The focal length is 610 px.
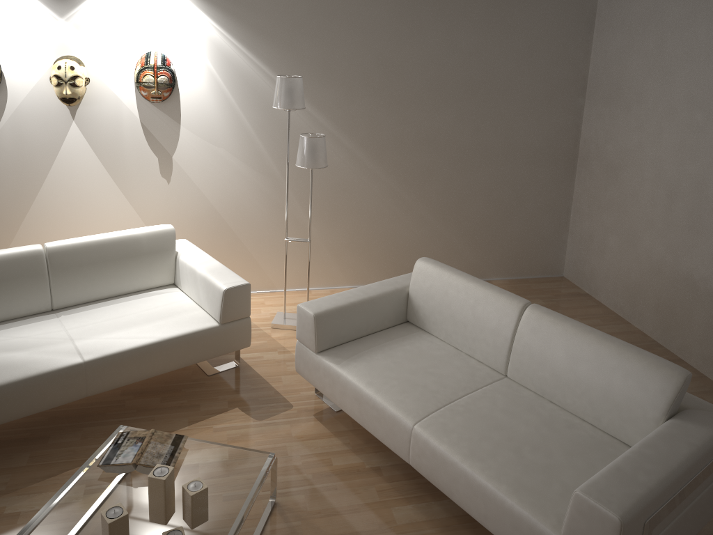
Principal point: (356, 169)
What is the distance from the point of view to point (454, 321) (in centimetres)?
311

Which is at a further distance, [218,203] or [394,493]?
[218,203]

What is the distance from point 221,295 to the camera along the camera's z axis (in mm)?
3269

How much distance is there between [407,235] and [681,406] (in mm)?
2585

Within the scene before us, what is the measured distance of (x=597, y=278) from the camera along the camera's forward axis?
15.6ft

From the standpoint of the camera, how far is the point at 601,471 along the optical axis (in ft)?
6.58

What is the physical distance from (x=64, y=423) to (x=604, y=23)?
4.40 metres

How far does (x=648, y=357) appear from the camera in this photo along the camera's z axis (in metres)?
2.42

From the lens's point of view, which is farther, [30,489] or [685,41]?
[685,41]

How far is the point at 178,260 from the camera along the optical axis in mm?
3707

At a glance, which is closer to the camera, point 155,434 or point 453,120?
point 155,434

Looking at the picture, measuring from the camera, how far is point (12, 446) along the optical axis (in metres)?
2.82

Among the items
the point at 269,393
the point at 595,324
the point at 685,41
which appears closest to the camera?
the point at 269,393

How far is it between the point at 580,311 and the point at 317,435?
2.43m

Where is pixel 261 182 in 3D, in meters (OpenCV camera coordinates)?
(-0.69, 0.09, 4.43)

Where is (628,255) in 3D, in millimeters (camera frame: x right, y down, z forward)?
(1963, 616, 4402)

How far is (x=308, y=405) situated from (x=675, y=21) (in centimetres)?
328

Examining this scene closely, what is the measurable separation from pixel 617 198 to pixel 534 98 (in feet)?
3.21

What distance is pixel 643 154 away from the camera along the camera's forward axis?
424 cm

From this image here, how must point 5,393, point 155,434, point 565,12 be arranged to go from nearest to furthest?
1. point 155,434
2. point 5,393
3. point 565,12

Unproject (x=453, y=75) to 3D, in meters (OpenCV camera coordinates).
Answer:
(0.73, -0.71, 4.59)

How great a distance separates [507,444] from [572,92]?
10.5 ft

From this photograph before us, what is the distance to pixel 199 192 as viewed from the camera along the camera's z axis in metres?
4.34
